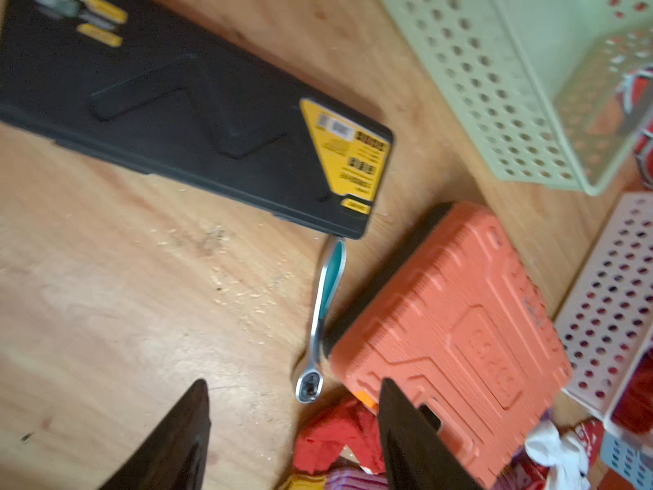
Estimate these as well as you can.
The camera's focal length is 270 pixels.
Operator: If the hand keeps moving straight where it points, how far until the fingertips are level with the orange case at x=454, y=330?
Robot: 117 mm.
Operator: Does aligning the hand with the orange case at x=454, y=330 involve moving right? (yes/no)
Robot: Yes.
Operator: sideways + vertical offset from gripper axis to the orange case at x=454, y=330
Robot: 142 mm right / 89 mm down.
